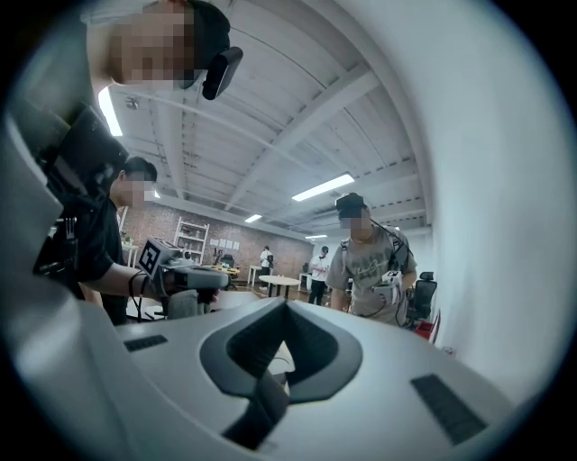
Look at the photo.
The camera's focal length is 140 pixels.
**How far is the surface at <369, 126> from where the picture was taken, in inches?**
From the viewpoint of this photo, the surface at <369, 126> is 60.3 in away.

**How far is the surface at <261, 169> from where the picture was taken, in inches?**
From the viewpoint of this photo, the surface at <261, 169> is 100.6 in away.

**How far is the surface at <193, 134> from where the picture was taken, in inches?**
From the viewpoint of this photo, the surface at <193, 134> is 72.3 in away.

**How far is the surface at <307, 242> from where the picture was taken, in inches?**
From the viewpoint of this photo, the surface at <307, 242> is 217.6 in away.

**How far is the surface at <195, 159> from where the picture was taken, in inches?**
From the viewpoint of this photo, the surface at <195, 159> is 97.8 in away.

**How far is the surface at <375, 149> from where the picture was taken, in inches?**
From the viewpoint of this photo, the surface at <375, 149> is 75.4 in away.

